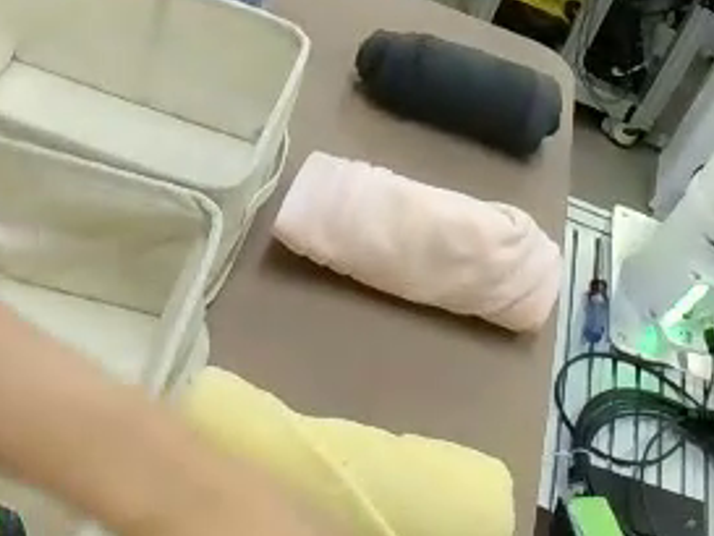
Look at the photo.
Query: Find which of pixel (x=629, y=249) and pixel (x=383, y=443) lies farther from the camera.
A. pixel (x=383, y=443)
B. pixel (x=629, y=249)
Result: B
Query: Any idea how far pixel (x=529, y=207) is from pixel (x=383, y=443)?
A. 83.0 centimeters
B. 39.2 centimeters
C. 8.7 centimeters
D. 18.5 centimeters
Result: B
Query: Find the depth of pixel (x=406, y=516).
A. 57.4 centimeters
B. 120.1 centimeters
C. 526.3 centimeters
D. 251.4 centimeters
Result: A
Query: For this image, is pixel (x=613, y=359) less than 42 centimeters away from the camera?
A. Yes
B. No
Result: B
